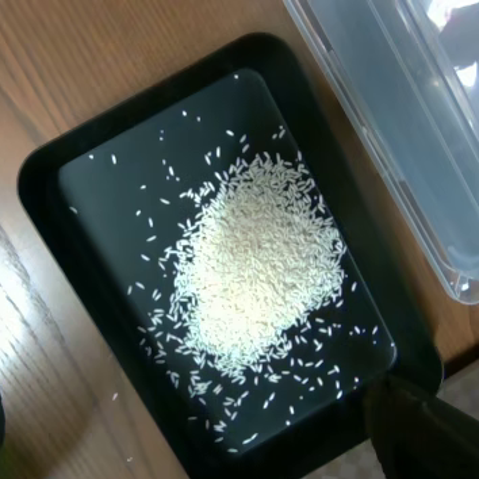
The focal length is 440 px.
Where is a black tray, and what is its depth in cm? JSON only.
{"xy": [242, 89], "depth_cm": 30.0}
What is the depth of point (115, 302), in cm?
30.8
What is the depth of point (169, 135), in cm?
29.9
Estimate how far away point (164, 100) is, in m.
0.285
